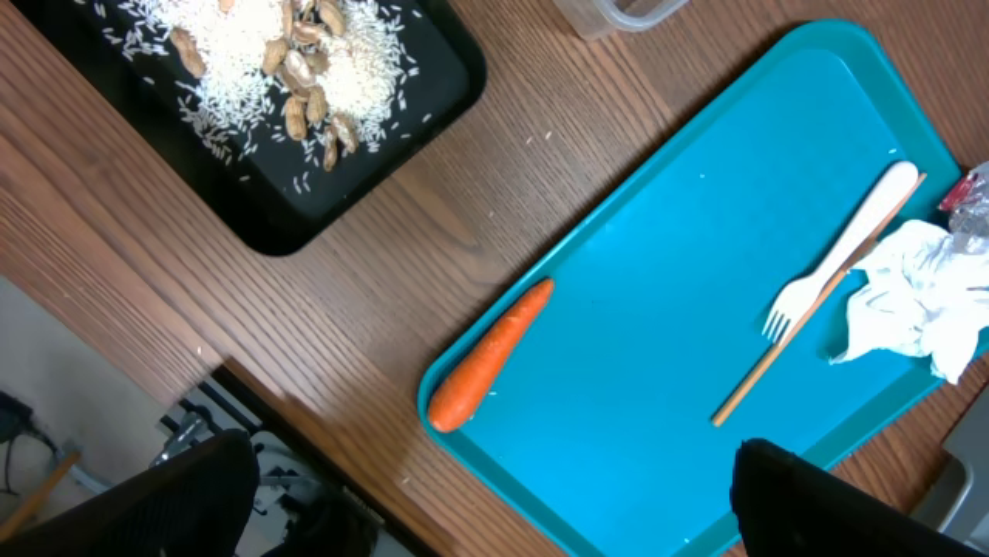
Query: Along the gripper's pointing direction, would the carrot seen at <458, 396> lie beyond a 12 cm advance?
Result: yes
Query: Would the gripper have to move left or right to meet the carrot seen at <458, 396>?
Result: left
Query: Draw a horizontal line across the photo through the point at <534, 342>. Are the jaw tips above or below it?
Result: below
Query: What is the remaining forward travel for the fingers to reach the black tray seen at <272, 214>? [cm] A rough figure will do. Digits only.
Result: 26
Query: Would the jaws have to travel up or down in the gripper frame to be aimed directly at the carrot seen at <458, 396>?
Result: down
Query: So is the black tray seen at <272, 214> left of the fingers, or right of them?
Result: left
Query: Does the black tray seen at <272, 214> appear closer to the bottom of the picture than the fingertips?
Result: no
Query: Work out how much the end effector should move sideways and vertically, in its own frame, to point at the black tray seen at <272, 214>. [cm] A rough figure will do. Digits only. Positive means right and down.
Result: -15, 4
